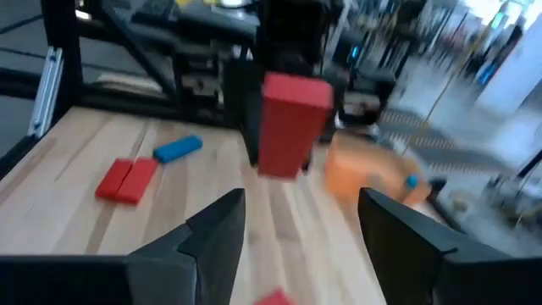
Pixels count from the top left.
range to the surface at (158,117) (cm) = 57.3
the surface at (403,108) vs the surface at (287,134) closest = surface at (287,134)
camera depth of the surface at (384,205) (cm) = 8.7
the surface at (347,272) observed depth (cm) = 38.6
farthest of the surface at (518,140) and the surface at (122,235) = surface at (518,140)
